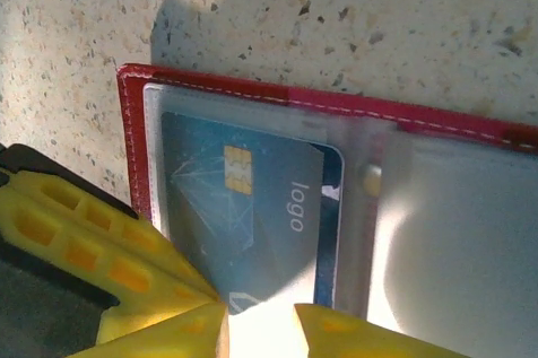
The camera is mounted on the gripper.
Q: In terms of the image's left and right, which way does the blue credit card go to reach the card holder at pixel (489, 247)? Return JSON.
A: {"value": "right"}
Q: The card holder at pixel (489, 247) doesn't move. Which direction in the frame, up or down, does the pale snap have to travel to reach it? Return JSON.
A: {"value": "down"}
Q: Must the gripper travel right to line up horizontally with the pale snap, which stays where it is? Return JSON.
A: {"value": true}
